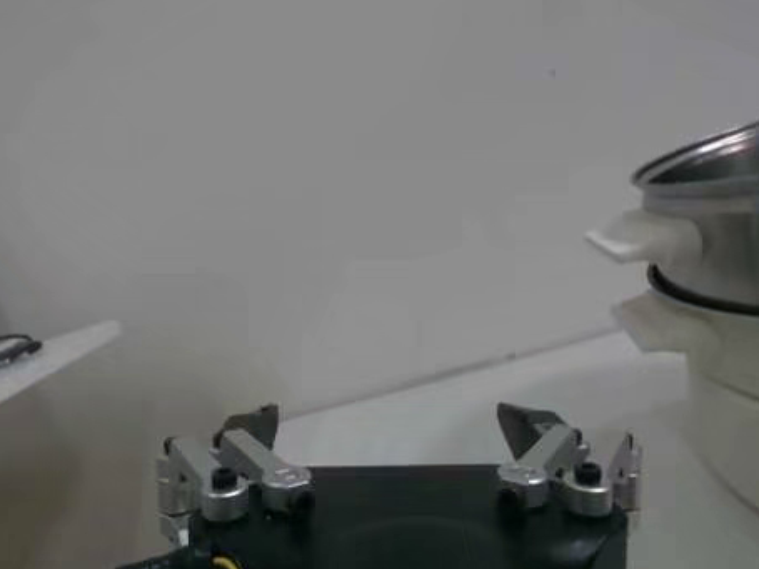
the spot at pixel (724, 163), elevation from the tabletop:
0.20 m
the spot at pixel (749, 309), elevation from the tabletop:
0.15 m
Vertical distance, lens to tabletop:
0.28 m
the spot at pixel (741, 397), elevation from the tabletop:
0.09 m
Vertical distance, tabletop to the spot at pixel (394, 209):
0.23 m
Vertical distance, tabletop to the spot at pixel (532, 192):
0.20 m
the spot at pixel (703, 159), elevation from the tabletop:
0.21 m
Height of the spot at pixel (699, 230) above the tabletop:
0.19 m
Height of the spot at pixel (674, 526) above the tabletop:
0.00 m
